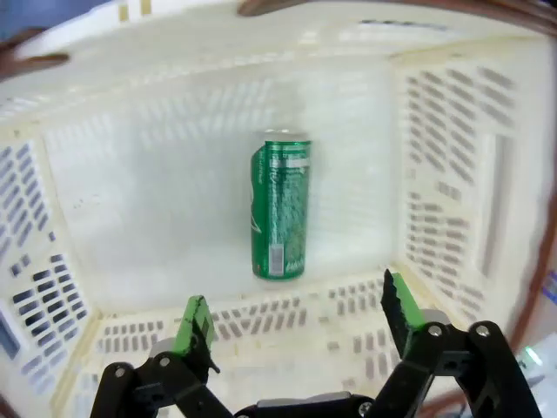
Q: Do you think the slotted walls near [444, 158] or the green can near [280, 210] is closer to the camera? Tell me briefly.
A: The closer one is the slotted walls.
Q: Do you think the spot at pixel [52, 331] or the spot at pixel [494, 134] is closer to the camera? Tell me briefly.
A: The closer one is the spot at pixel [494, 134].
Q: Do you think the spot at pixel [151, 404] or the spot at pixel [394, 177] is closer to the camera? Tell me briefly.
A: The closer one is the spot at pixel [151, 404].
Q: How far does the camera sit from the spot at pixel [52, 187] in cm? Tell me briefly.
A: It's about 26.7 centimeters away.
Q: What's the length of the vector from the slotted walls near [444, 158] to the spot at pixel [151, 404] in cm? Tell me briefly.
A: Straight line: 25.0 centimeters.
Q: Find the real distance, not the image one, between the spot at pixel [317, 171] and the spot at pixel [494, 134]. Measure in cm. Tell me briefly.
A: Somewhere around 17.4 centimeters.
